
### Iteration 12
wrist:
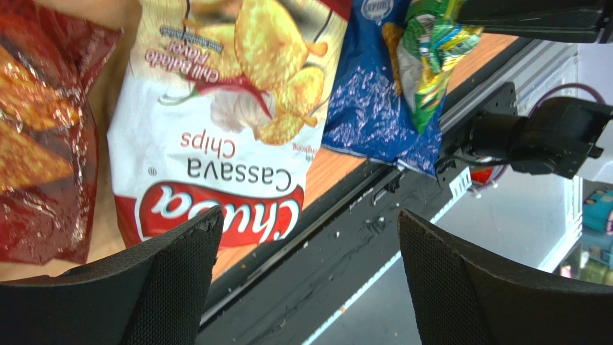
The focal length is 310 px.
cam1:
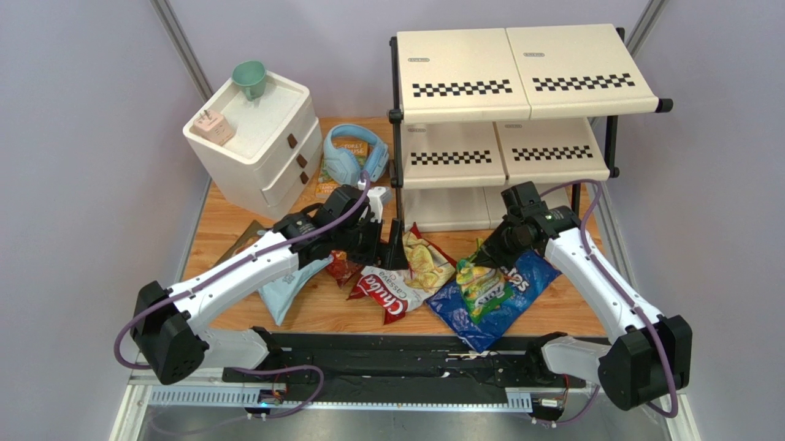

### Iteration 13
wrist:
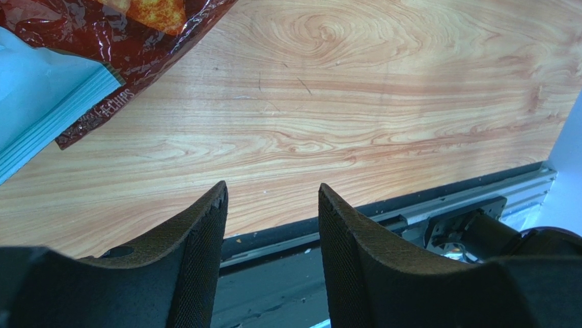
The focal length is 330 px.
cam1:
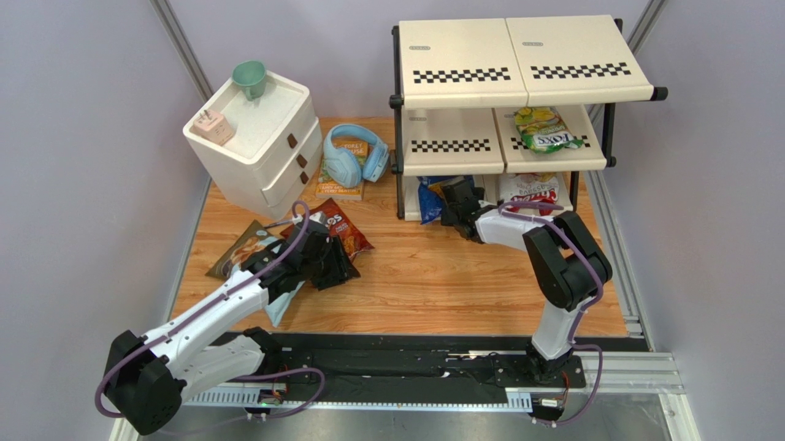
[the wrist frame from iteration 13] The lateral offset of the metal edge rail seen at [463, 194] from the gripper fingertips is 269 millimetres to the right.
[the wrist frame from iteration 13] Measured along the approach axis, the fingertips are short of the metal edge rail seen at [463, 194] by 170 millimetres.
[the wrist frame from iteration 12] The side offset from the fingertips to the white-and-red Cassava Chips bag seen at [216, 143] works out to 69 millimetres to the left.
